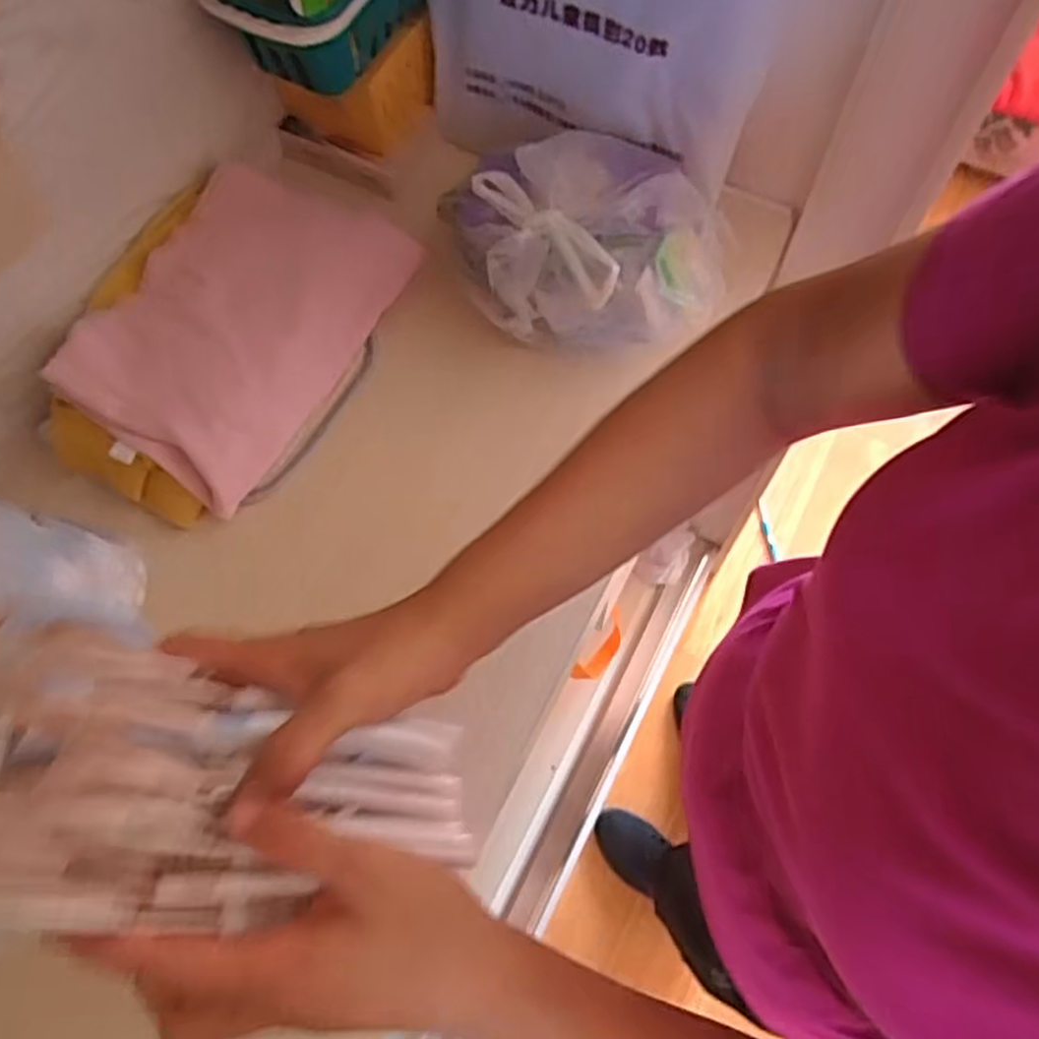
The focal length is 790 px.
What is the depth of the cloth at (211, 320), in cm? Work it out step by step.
Edge pixels: (333, 200), (132, 452)
Physical size ≈ 27.1 cm
Apparent size = √((333 - 132)² + (452 - 200)²) = 322 px
Distance = focal length × physical size / apparent size = 790 × 27.1 / 322 = 66.5 cm
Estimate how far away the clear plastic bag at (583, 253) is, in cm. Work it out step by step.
Edge pixels: (449, 223), (721, 223)
Physical size ≈ 23.0 cm
Apparent size = 721 - 449 = 272 px
Distance = focal length × physical size / apparent size = 790 × 23.0 / 272 = 66.8 cm
